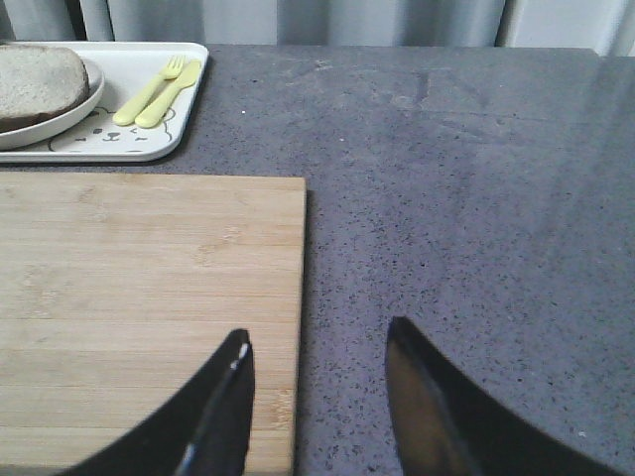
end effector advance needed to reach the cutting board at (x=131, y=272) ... 19.7 centimetres.
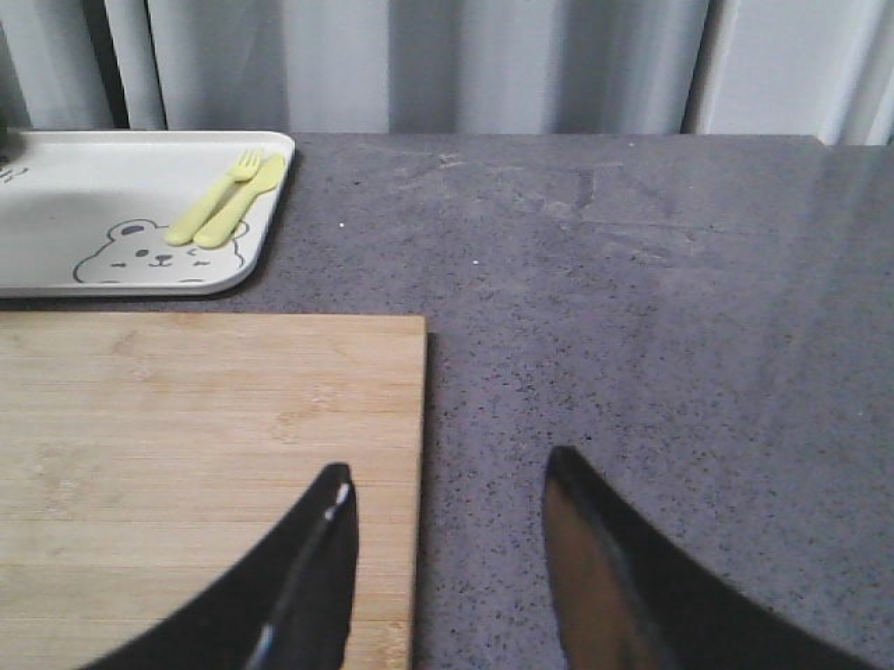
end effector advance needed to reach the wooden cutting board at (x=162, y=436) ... 20.0 centimetres.
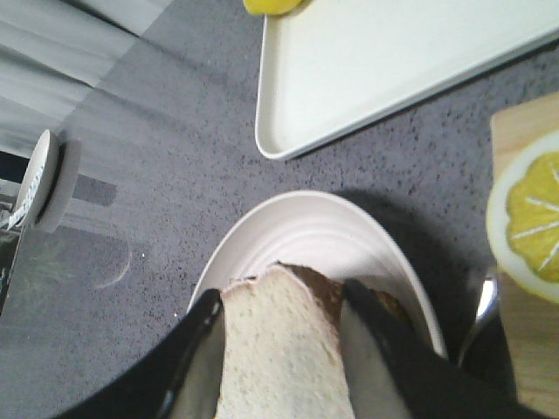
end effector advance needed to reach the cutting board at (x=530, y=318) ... 1.8 centimetres.
